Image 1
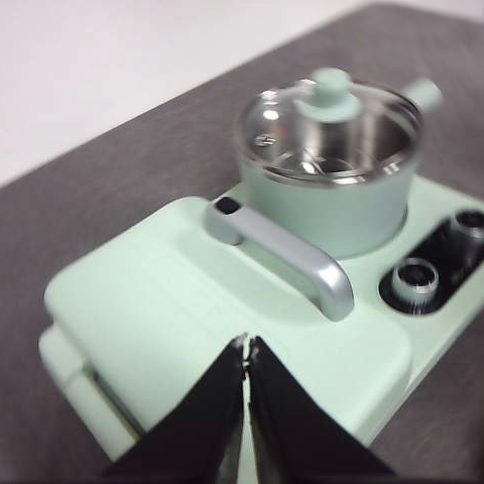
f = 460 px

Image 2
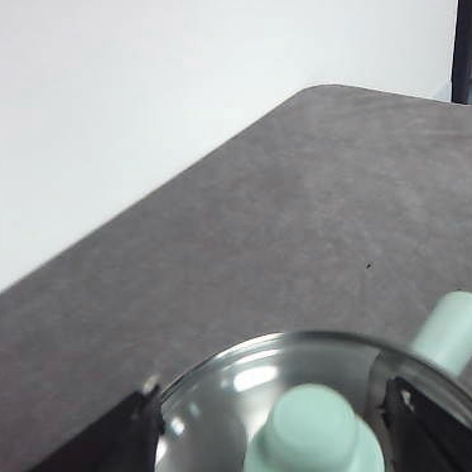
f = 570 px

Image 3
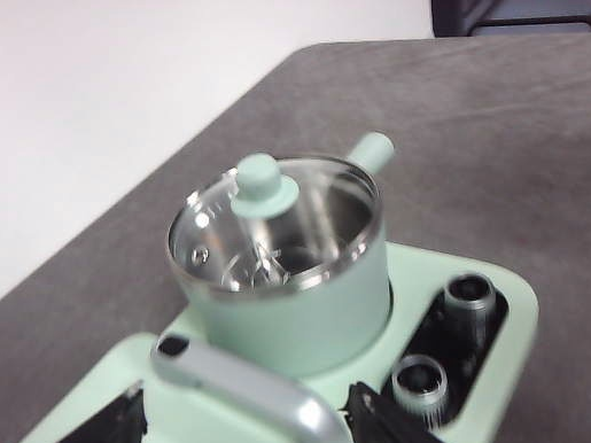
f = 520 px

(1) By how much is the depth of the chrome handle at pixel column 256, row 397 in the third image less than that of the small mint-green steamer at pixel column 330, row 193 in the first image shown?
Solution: 55 mm
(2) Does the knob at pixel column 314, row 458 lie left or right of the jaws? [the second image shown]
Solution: right
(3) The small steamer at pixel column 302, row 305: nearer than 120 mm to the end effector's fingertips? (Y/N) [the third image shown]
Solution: N
